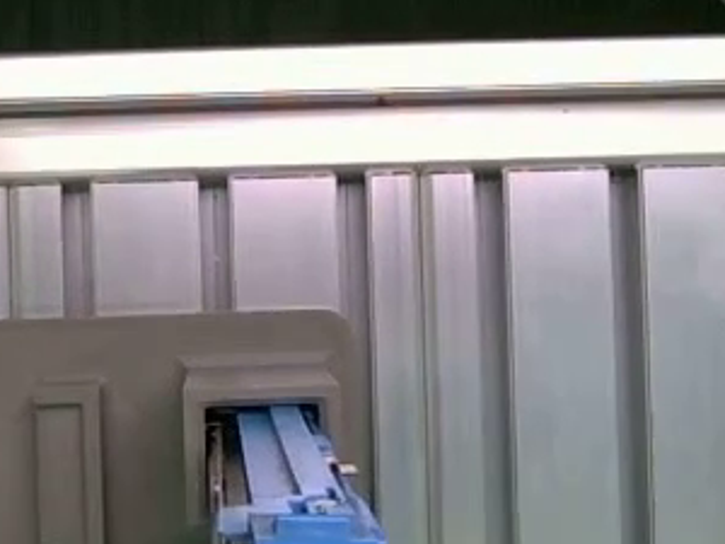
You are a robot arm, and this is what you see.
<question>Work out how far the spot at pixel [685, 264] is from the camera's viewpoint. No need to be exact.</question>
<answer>12 inches</answer>
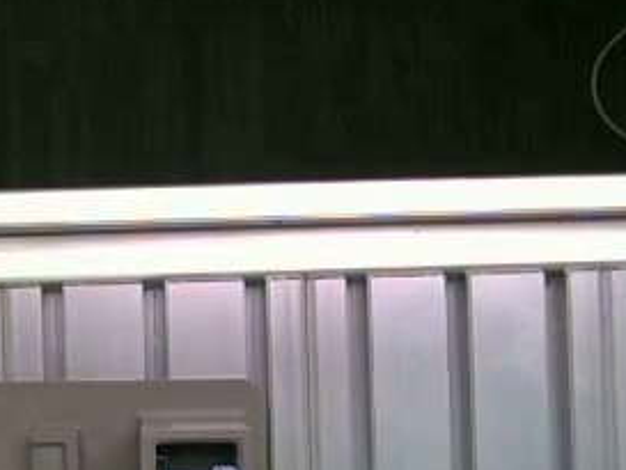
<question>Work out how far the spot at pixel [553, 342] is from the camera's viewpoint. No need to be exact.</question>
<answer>15 inches</answer>
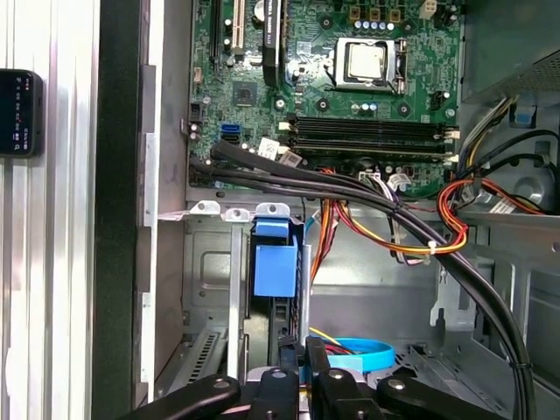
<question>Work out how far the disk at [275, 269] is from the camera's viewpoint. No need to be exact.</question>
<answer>7 inches</answer>
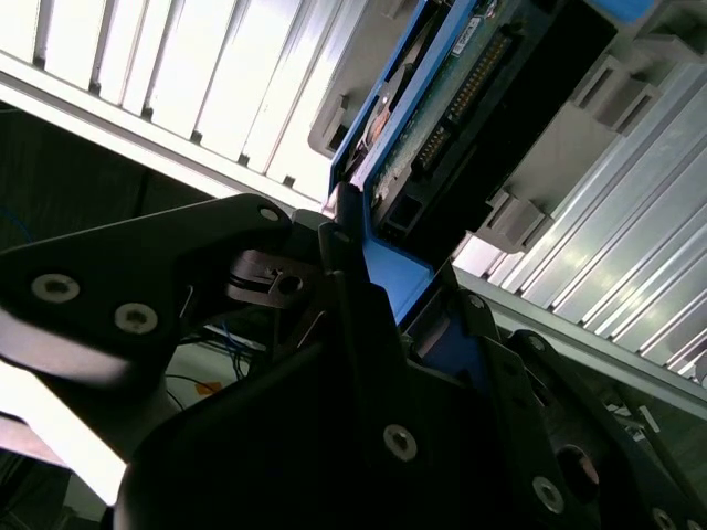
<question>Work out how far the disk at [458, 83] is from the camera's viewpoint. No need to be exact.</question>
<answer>5 inches</answer>
